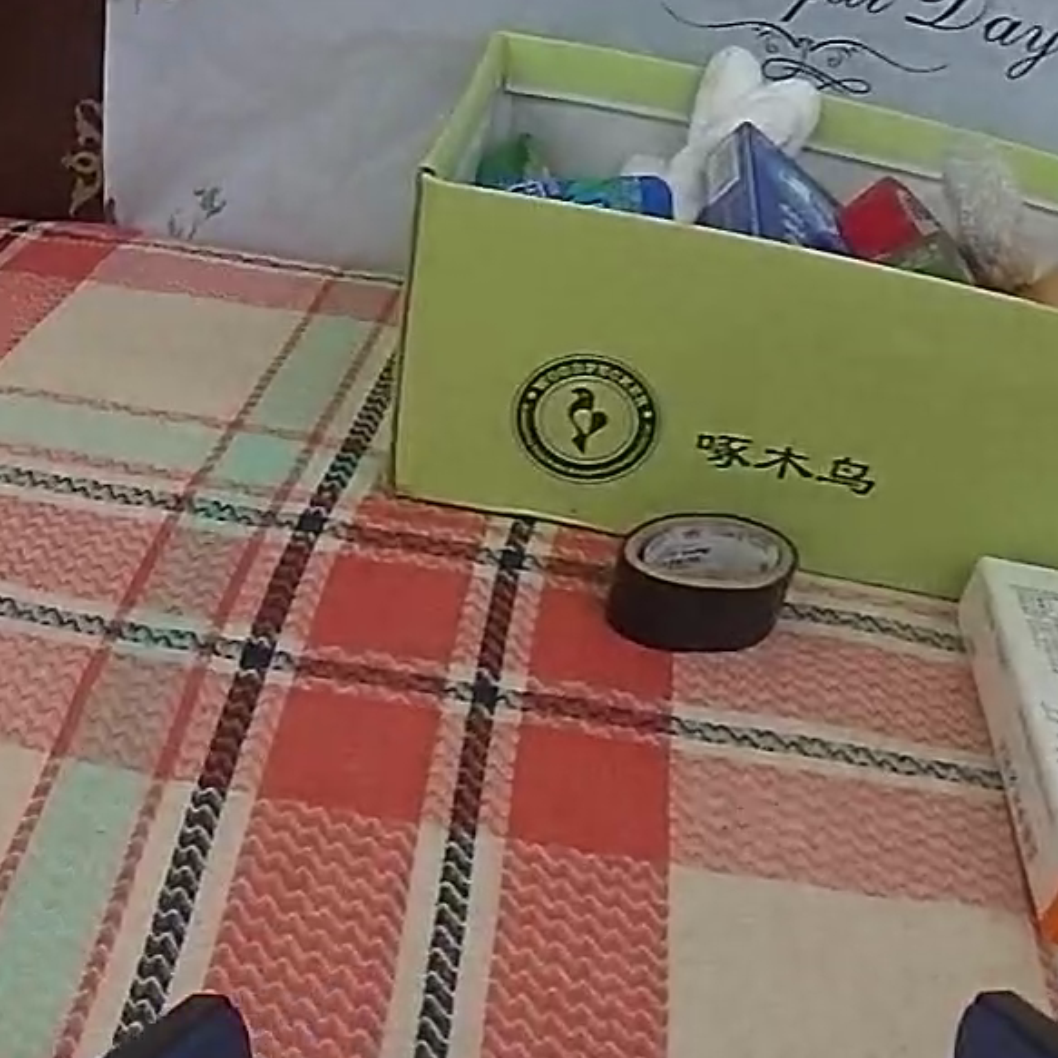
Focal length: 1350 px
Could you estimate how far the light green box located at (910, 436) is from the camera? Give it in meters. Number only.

0.321

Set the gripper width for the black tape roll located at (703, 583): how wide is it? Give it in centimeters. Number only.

4.2

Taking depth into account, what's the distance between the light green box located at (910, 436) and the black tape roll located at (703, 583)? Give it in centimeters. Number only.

6.6

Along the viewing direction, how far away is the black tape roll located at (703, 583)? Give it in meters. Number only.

0.306

